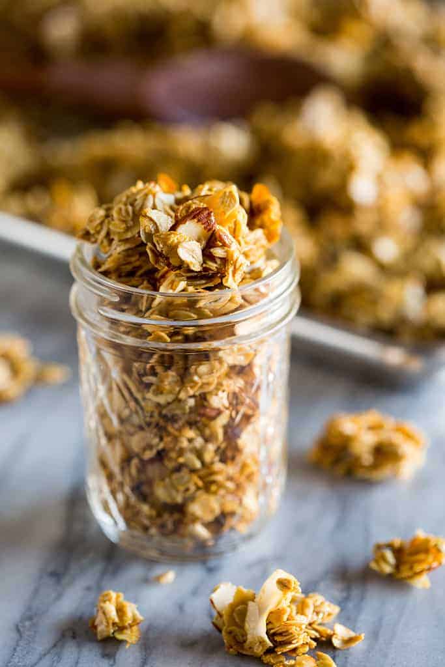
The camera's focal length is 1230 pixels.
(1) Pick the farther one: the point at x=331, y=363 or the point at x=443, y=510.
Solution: point at x=331, y=363
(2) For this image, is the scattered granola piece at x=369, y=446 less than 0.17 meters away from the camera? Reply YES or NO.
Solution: NO
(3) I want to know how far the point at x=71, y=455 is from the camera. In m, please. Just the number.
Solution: 0.413
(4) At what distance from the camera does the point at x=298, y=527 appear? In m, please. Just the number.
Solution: 0.385
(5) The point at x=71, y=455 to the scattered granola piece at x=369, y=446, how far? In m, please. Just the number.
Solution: 0.099
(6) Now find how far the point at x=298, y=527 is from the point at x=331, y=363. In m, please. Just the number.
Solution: 0.086
